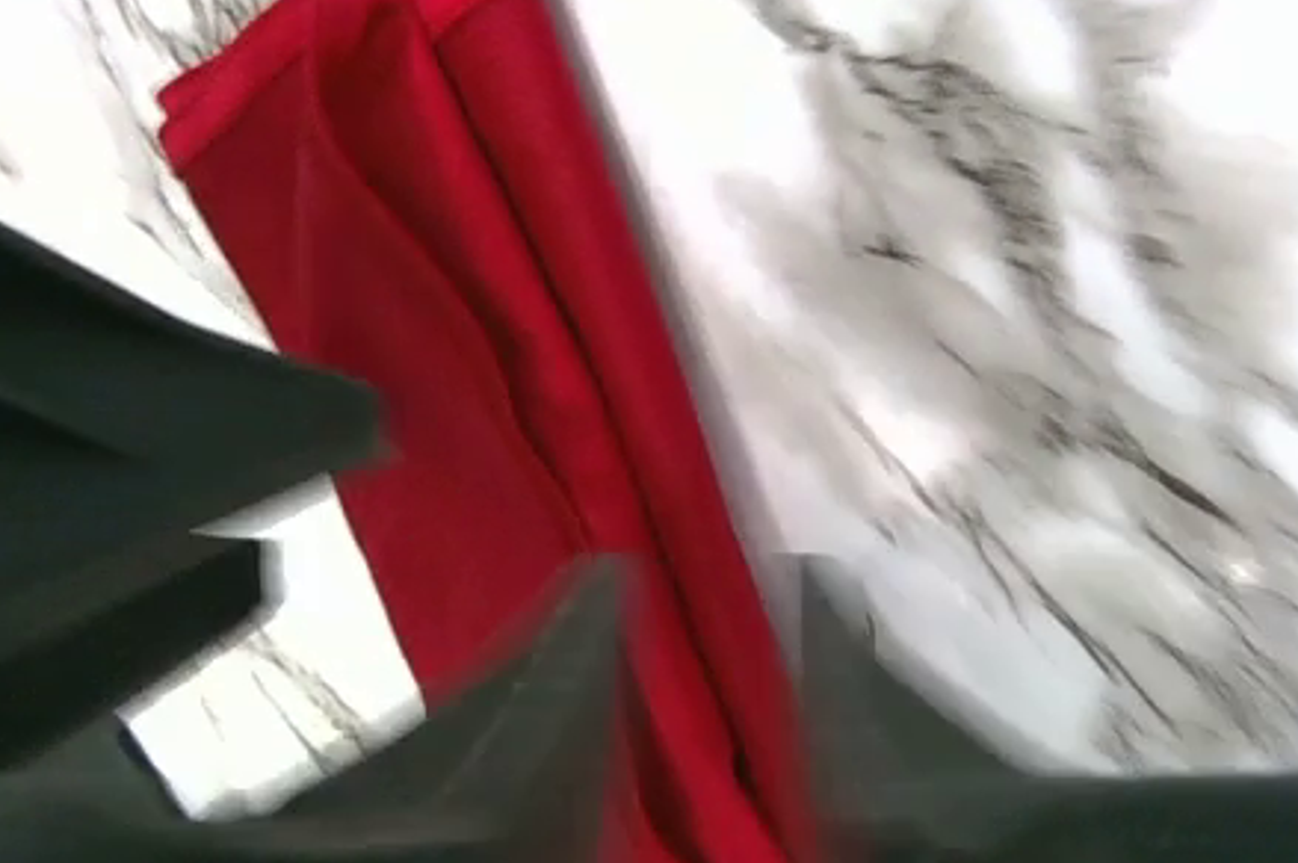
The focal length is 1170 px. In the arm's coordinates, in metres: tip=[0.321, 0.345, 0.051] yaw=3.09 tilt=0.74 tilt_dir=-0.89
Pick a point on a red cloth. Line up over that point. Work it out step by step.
Red cloth: pixel (385, 155)
Spot straight below the gripper: (846, 479)
Error right in the picture ≈ -0.071 m
Error up in the picture ≈ 0.048 m
Picture right, in the arm's axes = (cos(yaw), sin(yaw)) = (cos(3.09), sin(3.09)) = (-0.999, 0.052)
Picture up, in the arm's axes = (-sin(yaw), cos(yaw)) = (-0.052, -0.999)
Move = error right · picture right + error up · picture up = -0.071 · (-0.999, 0.052) + 0.048 · (-0.052, -0.999) = (0.068, -0.052) m
Target = tip + move = (0.321, 0.345) + (0.068, -0.052) = (0.389, 0.293) m
Distance to move = √(0.068² + (-0.052)²) = 0.086 m
Already lined up (within 0.02 m)? 0.086 ≥ 0.02, so no
